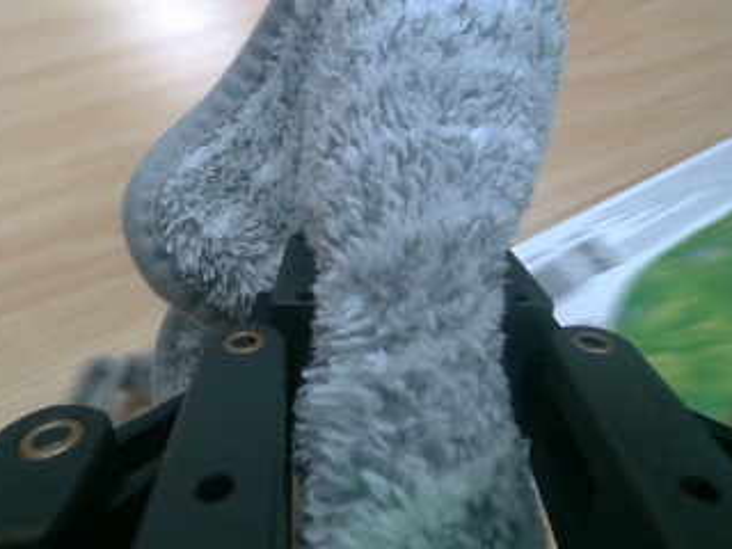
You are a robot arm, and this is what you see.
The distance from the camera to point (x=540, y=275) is 0.182 meters.
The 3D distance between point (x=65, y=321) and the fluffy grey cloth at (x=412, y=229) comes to 0.144 meters.
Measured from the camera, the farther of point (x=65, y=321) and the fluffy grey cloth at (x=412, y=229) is point (x=65, y=321).
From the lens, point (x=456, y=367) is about 0.072 meters away.
